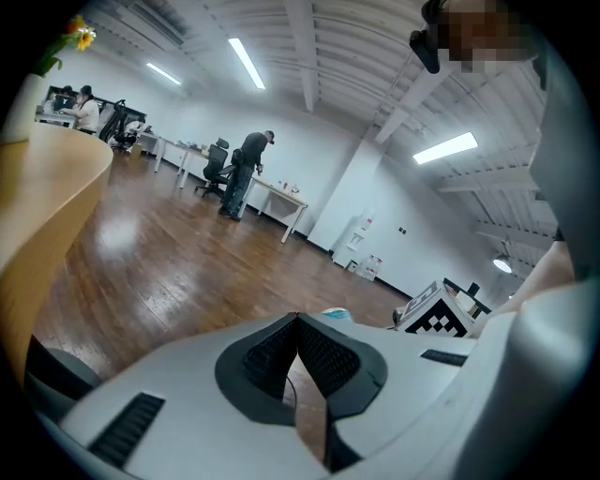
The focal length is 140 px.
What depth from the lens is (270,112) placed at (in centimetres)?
269.0

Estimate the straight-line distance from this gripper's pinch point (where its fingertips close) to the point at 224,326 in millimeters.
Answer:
834

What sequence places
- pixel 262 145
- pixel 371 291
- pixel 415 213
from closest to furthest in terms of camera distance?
pixel 262 145 < pixel 371 291 < pixel 415 213

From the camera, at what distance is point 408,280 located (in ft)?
10.255

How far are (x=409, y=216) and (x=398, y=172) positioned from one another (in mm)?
1029

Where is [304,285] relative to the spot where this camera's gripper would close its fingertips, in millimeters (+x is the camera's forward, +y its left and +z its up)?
(1385, -35, -433)

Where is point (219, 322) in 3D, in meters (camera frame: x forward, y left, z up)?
(0.679, 0.453, -0.467)

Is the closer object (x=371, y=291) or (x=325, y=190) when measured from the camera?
(x=371, y=291)

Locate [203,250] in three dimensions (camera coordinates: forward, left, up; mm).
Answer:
(1145, 866, -95)

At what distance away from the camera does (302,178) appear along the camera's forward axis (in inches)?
116.97

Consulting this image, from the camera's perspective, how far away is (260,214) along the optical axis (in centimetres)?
325.3

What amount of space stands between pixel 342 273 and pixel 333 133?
9.552 ft

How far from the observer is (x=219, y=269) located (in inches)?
41.77

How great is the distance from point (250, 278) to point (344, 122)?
3494 millimetres

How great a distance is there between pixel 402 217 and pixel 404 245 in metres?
0.654

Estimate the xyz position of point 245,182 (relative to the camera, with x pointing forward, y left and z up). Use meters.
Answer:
(2.158, 0.898, 0.947)

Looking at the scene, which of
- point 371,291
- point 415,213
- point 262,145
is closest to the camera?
point 262,145

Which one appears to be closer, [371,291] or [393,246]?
[371,291]

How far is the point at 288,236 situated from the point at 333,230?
3.168 feet

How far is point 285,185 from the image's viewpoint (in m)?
2.595

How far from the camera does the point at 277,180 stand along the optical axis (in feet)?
10.012

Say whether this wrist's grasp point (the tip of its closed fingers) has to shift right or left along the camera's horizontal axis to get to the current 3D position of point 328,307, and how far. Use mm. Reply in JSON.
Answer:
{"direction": "right", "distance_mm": 271}

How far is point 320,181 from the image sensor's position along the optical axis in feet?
9.635

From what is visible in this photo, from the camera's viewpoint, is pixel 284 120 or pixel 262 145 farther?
pixel 284 120

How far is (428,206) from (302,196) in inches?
119.65

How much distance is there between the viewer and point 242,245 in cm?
159.9

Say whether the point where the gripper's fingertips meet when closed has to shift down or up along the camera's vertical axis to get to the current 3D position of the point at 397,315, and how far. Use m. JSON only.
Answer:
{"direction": "down", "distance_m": 0.057}
